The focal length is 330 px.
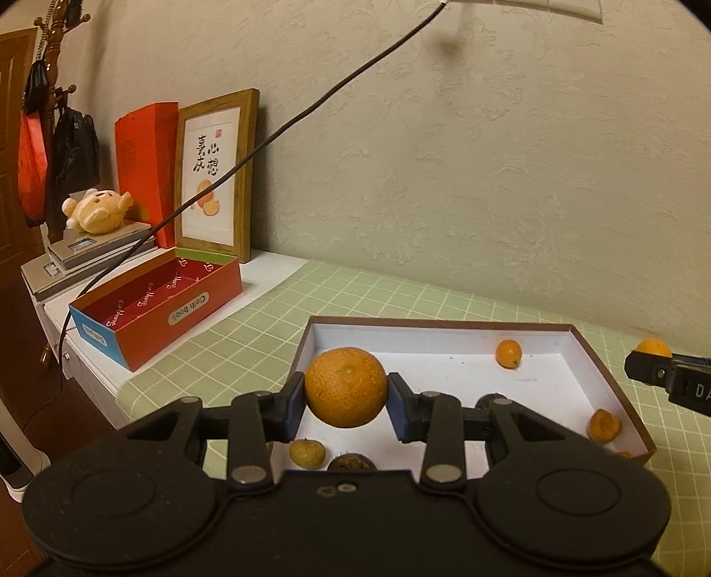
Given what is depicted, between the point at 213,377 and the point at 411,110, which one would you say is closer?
the point at 213,377

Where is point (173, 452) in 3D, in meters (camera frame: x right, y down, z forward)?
(-0.041, 0.035, 0.063)

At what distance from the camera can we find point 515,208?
0.44 m

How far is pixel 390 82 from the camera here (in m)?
0.44

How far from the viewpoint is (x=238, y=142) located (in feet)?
1.81

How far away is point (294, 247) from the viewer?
0.67m

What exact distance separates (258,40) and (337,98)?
0.780 ft

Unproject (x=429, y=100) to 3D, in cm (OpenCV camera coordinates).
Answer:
(12.4, -30.7, 42.9)

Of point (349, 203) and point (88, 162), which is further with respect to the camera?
point (88, 162)

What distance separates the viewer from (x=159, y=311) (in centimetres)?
36.1

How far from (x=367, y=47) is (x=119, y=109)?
0.90 meters

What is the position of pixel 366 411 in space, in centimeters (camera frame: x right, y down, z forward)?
(0.7, 4.5, 13.0)

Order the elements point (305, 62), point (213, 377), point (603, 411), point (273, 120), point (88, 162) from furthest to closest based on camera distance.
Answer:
point (88, 162) > point (273, 120) > point (305, 62) > point (213, 377) > point (603, 411)

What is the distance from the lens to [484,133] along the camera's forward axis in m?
0.42

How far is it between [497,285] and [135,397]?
538 mm

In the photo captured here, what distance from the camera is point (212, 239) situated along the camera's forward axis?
2.151 feet

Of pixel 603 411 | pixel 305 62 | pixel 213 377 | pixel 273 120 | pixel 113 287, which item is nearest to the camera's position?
pixel 603 411

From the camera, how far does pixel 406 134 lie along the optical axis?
472mm

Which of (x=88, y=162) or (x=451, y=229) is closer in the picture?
(x=451, y=229)

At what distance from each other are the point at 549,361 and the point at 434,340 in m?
0.15

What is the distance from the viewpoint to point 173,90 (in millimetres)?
639

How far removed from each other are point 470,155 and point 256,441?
19.38 inches

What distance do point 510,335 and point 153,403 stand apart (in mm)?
407
